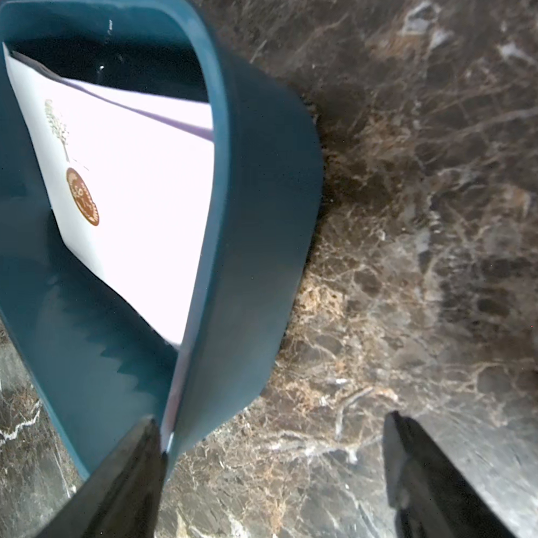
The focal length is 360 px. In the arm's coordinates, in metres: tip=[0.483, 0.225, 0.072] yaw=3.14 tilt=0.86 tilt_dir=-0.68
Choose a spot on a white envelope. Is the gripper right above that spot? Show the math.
White envelope: pixel (127, 169)
Where the gripper would land: (368, 374)
Error right in the picture: about -0.079 m
Error up in the picture: about 0.073 m
Picture right, in the arm's axes = (cos(yaw), sin(yaw)) = (cos(3.14), sin(3.14)) = (-1.000, 0.002)
Picture up, in the arm's axes = (-sin(yaw), cos(yaw)) = (-0.002, -1.000)
Move = error right * picture right + error up * picture up = -0.079 * (-1.000, 0.002) + 0.073 * (-0.002, -1.000) = (0.079, -0.073) m
Goal = tip + move = (0.483, 0.225) + (0.079, -0.073) = (0.562, 0.152) m
Distance to move = sqrt(0.079^2 + (-0.073)^2) = 0.108 m
Lined up (within 0.02 m)? 0.108 >= 0.02, so no
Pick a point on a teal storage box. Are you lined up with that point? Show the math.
Teal storage box: pixel (109, 375)
Where the gripper would land: (368, 374)
Error right in the picture: about -0.121 m
Error up in the picture: about -0.018 m
Picture right, in the arm's axes = (cos(yaw), sin(yaw)) = (cos(3.14), sin(3.14)) = (-1.000, 0.002)
Picture up, in the arm's axes = (-sin(yaw), cos(yaw)) = (-0.002, -1.000)
Move = error right * picture right + error up * picture up = -0.121 * (-1.000, 0.002) + (-0.018) * (-0.002, -1.000) = (0.121, 0.018) m
Goal = tip + move = (0.483, 0.225) + (0.121, 0.018) = (0.604, 0.243) m
Distance to move = sqrt(0.121^2 + 0.018^2) = 0.122 m
Lined up (within 0.02 m)? 0.122 >= 0.02, so no
